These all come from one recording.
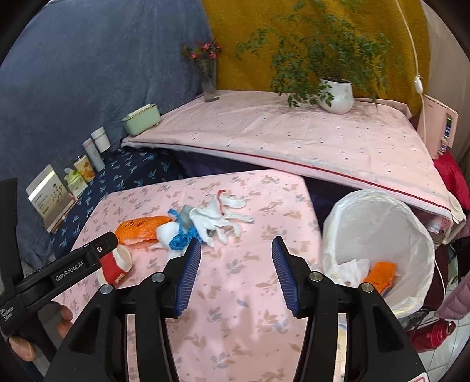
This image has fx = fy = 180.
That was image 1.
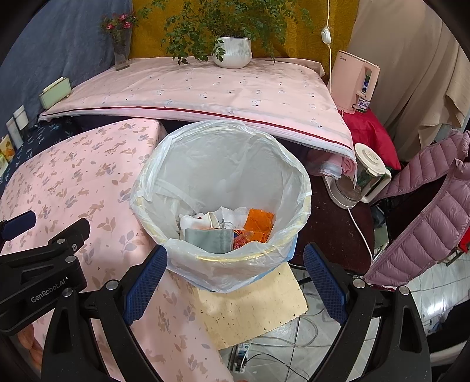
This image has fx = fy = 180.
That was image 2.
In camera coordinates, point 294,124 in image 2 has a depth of 31.4 centimetres.
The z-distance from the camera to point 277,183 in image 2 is 32.9 centimetres.
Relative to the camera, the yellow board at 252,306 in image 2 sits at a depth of 36.0 centimetres.
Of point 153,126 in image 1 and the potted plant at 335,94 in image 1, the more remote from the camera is point 153,126 in image 1.
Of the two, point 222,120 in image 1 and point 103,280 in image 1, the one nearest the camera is point 103,280 in image 1.
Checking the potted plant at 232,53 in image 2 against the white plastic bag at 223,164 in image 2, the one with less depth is the white plastic bag.
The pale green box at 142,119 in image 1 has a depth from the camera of 77.0 centimetres.
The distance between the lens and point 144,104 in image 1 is 88.4 centimetres.
